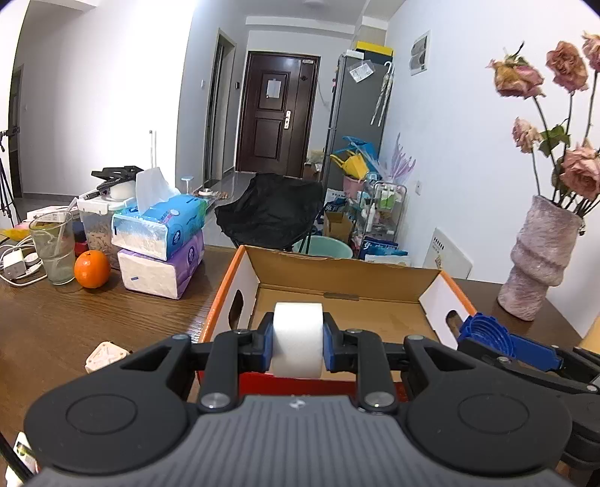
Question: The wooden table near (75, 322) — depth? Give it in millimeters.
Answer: 287 millimeters

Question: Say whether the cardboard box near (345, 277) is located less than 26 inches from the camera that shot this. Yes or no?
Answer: Yes

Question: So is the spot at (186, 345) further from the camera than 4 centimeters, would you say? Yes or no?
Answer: Yes

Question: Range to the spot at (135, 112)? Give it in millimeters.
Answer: 2153 millimeters

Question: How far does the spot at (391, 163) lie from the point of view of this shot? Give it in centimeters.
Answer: 229.2 centimeters

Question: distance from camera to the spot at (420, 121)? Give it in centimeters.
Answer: 171.9 centimeters

